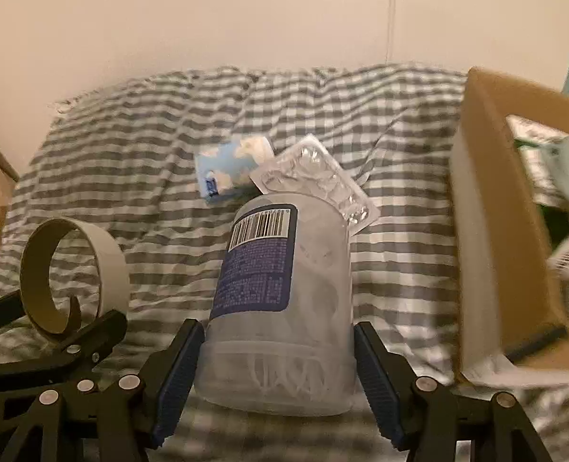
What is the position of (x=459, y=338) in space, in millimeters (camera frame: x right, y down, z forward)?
(110, 65, 151)

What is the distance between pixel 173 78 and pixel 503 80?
34.6 centimetres

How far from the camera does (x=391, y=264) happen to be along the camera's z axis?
0.627 feet

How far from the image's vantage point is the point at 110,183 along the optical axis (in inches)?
10.29

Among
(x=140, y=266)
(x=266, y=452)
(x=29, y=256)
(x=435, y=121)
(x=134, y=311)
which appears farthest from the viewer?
(x=435, y=121)

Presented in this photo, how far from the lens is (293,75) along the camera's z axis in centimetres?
30.2

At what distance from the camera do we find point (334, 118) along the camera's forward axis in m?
0.276

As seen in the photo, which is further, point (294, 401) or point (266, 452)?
point (266, 452)

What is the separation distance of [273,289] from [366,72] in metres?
0.289

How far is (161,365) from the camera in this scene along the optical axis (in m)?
0.080

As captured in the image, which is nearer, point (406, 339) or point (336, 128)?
point (406, 339)

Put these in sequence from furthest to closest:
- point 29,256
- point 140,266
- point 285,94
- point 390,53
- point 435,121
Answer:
point 390,53
point 285,94
point 435,121
point 140,266
point 29,256

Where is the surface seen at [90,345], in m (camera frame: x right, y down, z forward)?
(-0.091, 0.052, 0.108)

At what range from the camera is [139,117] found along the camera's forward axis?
11.19 inches

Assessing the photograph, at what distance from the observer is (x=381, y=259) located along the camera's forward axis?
19.4 cm

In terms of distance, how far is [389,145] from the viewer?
9.74 inches

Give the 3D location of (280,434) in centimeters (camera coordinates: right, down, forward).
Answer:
(-0.1, 10.1, 12.1)

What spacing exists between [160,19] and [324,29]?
21.5 cm

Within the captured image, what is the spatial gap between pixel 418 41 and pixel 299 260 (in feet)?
1.190

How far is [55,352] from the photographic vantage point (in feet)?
0.303

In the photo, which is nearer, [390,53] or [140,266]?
[140,266]

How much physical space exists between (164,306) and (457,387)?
0.201 m

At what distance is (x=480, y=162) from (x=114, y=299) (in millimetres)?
219
